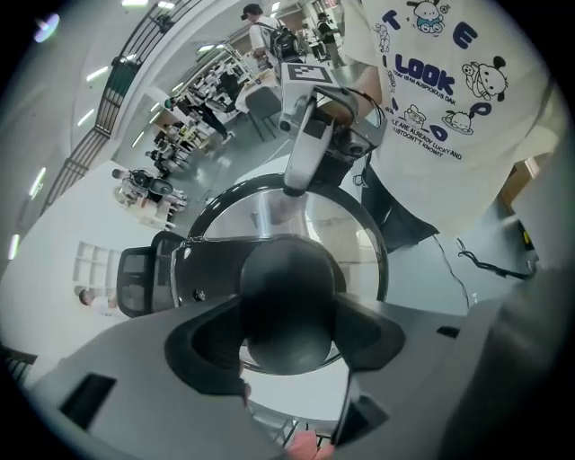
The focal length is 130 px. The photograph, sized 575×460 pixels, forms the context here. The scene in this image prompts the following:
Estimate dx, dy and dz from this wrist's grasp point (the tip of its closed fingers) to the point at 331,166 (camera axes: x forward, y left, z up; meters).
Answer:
(0.072, -0.056, 0.140)

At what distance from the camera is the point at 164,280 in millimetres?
513

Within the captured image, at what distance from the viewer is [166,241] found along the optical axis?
0.564 metres

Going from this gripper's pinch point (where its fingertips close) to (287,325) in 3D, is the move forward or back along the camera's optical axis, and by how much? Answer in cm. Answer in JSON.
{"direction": "back", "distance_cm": 2.0}

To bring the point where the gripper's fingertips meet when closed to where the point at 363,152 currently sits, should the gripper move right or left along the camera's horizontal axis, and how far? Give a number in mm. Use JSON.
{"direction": "right", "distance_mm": 93}

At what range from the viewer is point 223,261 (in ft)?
0.396

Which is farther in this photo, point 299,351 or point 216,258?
point 216,258

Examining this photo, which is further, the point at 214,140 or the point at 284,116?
the point at 214,140

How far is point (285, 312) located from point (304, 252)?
4.8 centimetres

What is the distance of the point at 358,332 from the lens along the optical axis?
0.068 meters

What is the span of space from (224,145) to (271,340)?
3.981 meters

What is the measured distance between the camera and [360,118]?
12.2 cm

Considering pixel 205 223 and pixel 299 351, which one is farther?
pixel 205 223

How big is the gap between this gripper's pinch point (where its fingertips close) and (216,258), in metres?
0.080

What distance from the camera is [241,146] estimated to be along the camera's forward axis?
2607 millimetres

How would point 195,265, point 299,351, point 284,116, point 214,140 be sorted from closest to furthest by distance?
1. point 299,351
2. point 195,265
3. point 284,116
4. point 214,140

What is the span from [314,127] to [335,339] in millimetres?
182

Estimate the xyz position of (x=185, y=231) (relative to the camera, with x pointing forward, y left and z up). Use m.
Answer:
(2.696, 2.301, -0.103)

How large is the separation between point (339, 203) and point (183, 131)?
4.984 meters

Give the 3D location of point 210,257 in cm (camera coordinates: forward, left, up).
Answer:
(12.1, 7.4, -3.0)

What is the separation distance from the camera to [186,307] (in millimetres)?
66

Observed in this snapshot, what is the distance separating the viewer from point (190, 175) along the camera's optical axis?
3405mm

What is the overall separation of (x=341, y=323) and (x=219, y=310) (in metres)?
0.087

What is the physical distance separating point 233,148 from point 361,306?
3475 mm

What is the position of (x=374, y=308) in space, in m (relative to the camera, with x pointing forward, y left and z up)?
(0.068, -0.054, -0.051)

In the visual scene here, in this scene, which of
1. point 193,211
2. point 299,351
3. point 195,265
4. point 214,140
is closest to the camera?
point 299,351

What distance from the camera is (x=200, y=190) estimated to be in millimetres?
2843
